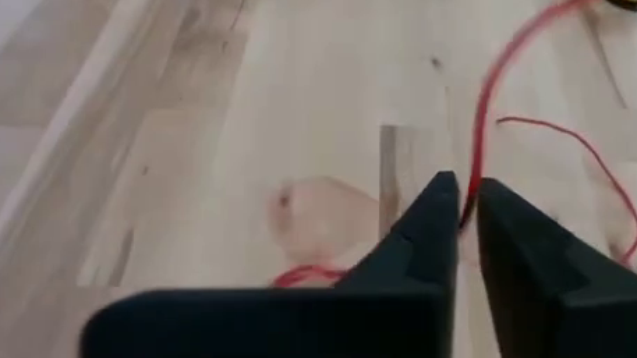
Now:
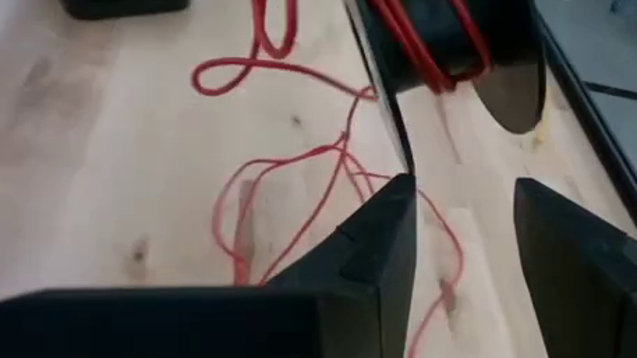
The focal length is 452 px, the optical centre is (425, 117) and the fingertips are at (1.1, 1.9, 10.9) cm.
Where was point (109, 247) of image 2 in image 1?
[258, 191]
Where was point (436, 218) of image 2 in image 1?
[604, 174]
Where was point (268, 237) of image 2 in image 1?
[411, 185]
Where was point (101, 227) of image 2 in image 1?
[249, 171]
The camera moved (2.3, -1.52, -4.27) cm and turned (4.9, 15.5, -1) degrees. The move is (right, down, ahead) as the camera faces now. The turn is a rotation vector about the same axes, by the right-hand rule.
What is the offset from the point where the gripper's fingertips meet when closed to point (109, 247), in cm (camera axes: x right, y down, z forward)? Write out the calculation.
Match in image 1: (258, 191)
Lens distortion: small, but the parallax is too slight for a reliable depth
Depth by eye ~ 24.5 cm
Right of the camera ~ -17.3 cm
Down from the camera ~ 7.1 cm
From the fingertips = (right, down, depth) - fingertips = (-17.3, 7.1, 24.5) - (1.1, 1.9, 10.9) = (-18.4, 5.2, 13.6) cm
Is that point where the fingertips would close? no
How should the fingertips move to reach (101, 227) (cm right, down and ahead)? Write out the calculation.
Match in image 1: (249, 171)
Lens distortion: small, but the parallax is too slight for a reliable depth
Depth by eye ~ 25.0 cm
Right of the camera ~ -18.2 cm
Down from the camera ~ 6.2 cm
From the fingertips = (right, down, depth) - fingertips = (-18.2, 6.2, 25.0) - (1.1, 1.9, 10.9) = (-19.3, 4.3, 14.1) cm
Is that point where the fingertips would close? no
